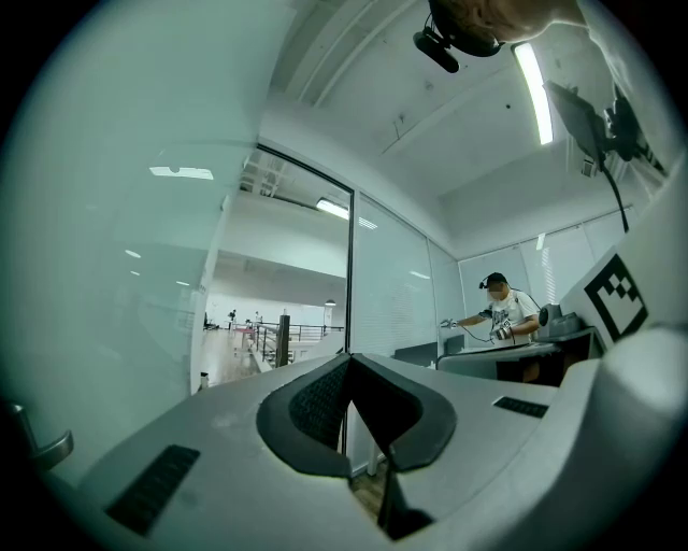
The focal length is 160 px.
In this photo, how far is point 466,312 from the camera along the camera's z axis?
2471mm

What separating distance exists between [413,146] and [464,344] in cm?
326.2

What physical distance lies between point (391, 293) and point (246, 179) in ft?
8.850

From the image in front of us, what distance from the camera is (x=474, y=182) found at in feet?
7.887

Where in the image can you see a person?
(505, 318)

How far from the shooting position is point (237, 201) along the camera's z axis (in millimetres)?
2273

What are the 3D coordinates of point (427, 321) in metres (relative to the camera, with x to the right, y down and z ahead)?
(0.912, 0.523, 1.665)

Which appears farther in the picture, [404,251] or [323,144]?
[404,251]

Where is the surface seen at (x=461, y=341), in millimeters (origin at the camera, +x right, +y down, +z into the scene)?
(1847, 1071, 2155)

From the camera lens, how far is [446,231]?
2684 millimetres

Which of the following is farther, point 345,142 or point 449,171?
point 449,171

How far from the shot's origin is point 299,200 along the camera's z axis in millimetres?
2771

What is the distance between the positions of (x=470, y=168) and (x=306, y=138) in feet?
9.054

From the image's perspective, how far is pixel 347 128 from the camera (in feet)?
5.163

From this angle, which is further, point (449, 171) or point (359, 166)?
point (449, 171)

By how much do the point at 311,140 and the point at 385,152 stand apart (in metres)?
1.140

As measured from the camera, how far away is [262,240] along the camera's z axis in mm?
2456

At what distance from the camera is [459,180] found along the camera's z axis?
242.5 centimetres

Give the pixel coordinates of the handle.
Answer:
[59, 451]
